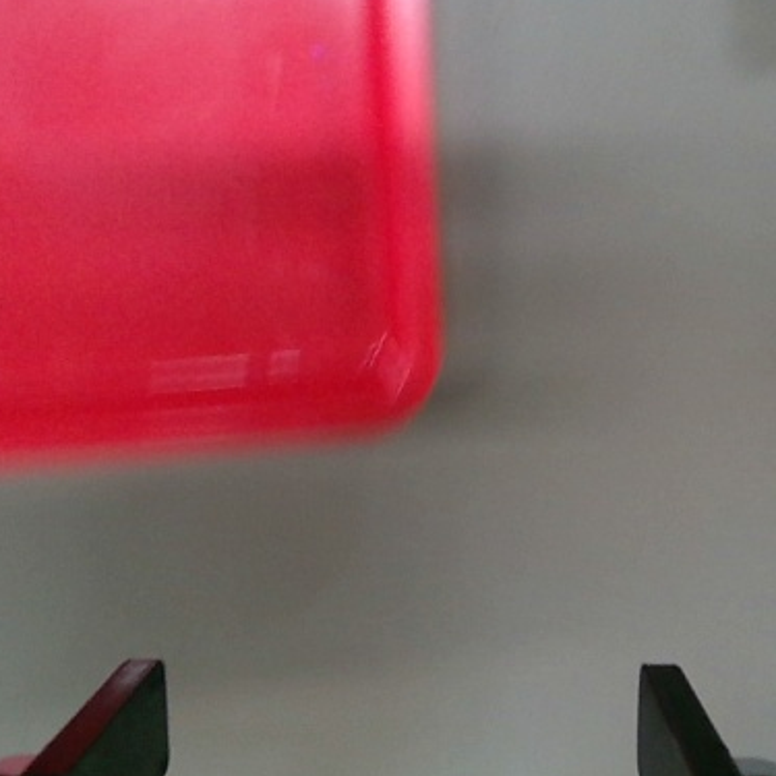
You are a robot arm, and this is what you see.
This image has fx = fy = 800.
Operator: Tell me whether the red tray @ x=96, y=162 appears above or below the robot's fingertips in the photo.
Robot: Above.
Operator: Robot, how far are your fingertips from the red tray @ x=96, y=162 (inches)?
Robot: 10.3 in.
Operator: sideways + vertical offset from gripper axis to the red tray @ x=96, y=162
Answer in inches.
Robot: Left 5.4 in / up 5.3 in.
